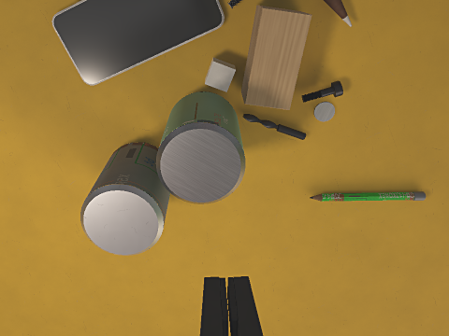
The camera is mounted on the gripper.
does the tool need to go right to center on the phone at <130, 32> No.
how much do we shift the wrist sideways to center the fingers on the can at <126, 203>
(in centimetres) Best guess: 7.4 centimetres to the left.
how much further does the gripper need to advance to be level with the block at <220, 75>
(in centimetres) 25.5 centimetres in the pointing direction.
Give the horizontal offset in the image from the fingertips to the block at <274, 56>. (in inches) Looks like 2.1 inches to the right.
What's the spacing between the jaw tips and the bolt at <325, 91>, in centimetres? 28.8 centimetres in a straight line.
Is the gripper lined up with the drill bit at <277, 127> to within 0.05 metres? No.
